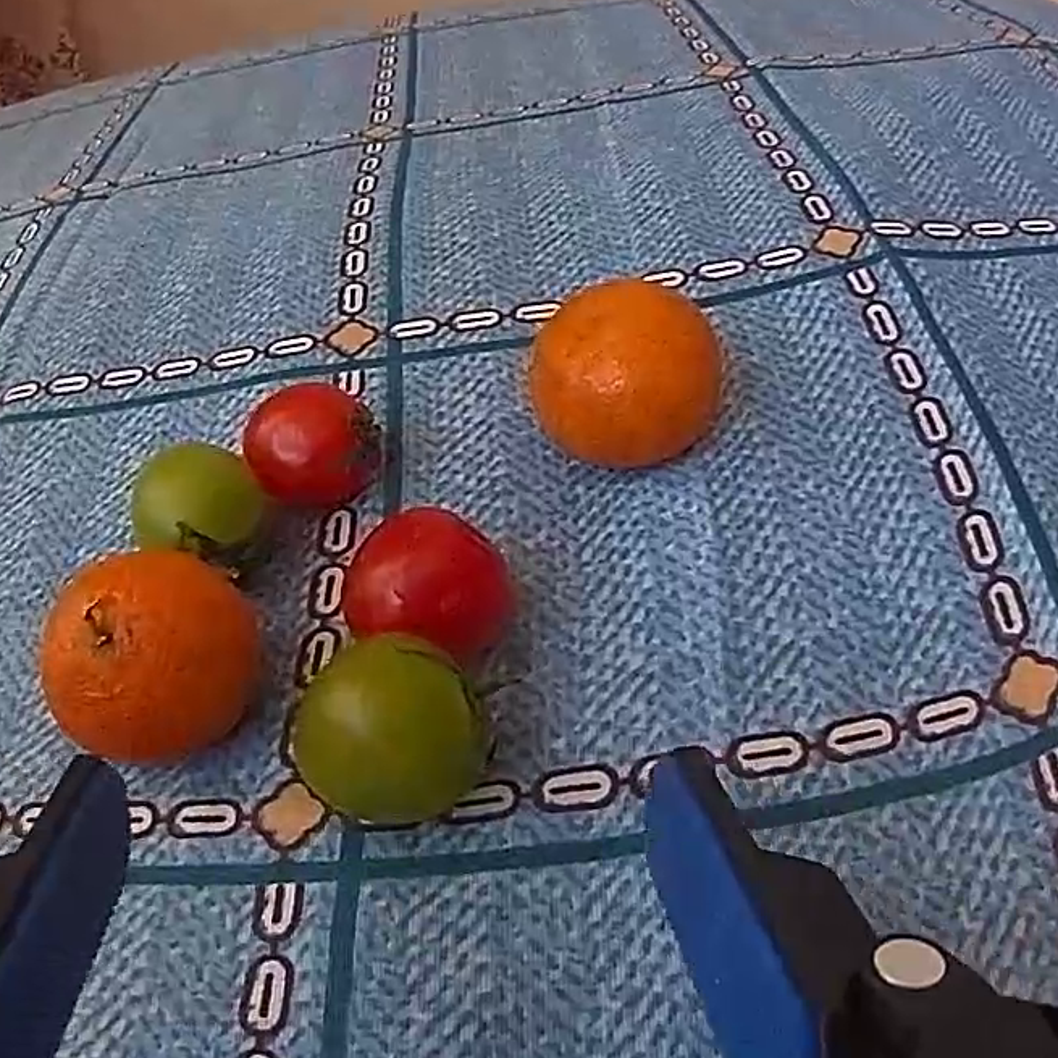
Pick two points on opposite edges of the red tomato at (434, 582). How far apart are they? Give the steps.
Physical span ≈ 2.8 cm
Edges: (353, 559), (514, 606)
Span in the image = √((514 - 353)² + (606 - 559)²) = 168 px
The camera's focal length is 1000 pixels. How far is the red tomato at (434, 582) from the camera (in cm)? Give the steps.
Depth = focal length · physical span / span in the image = 1000 · 2.8 / 168 = 16.7 cm
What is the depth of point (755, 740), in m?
0.148
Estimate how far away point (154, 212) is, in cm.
32.3
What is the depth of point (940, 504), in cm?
16.8
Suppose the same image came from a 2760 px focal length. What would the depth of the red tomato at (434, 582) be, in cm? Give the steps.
Depth = focal length · physical span / span in the image = 2760 · 2.8 / 168 = 46.0 cm
